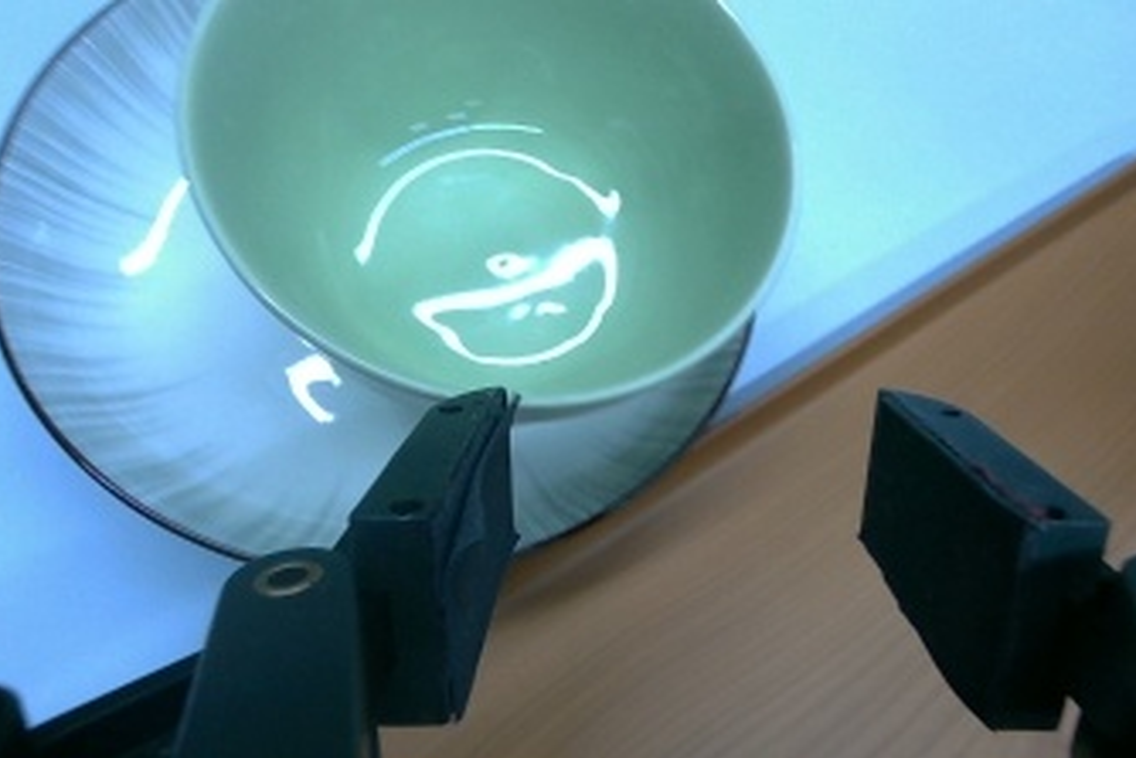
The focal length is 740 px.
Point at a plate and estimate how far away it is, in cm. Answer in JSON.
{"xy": [229, 433], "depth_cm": 17.8}
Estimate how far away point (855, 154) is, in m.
0.25
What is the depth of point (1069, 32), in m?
0.29
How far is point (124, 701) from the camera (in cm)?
6.3
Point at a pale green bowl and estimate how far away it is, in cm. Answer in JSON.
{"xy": [491, 178], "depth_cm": 21.6}
